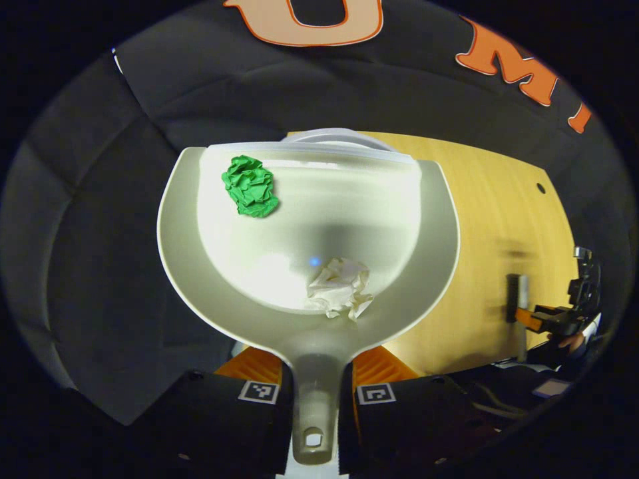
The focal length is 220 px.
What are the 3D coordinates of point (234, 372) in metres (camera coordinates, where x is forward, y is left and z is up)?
(0.078, 0.041, -0.073)

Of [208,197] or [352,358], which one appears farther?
[208,197]

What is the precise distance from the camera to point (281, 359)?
0.308 feet

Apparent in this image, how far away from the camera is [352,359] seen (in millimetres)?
94

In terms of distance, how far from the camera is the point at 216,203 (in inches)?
5.46

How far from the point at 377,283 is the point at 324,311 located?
0.042 metres

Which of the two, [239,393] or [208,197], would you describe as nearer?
[239,393]

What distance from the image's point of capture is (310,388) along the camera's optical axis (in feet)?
0.267

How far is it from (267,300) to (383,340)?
7.8 cm

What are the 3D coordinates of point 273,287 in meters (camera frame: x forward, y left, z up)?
(0.134, 0.030, -0.035)

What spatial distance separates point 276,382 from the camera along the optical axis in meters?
0.074

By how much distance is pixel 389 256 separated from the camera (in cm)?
14.5

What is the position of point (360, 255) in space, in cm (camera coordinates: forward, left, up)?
(14.3, -2.8, -1.3)

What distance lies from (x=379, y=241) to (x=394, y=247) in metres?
0.013

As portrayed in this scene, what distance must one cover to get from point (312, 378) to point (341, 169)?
0.152 metres

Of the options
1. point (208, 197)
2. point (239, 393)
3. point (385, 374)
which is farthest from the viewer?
point (208, 197)

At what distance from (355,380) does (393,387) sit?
2.0 centimetres

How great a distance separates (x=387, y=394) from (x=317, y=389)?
3.9cm

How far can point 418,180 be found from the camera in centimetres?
15.3

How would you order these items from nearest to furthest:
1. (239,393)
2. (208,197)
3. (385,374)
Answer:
(239,393), (385,374), (208,197)

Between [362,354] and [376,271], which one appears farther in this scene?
[376,271]

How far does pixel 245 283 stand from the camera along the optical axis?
133 millimetres

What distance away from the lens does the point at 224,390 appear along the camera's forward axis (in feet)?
0.186
